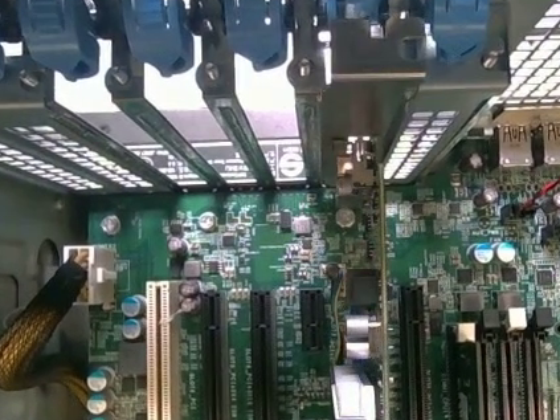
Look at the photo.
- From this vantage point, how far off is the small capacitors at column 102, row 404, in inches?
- It's roughly 8.4 inches from the lens.
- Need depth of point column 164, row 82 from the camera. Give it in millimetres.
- Its depth is about 120 millimetres.
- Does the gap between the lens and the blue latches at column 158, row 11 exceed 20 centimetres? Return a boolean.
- false
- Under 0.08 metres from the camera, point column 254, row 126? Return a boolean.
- false
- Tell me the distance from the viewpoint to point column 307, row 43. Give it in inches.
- Around 4.5 inches.
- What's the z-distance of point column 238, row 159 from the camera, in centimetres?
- Close to 18.7 centimetres.
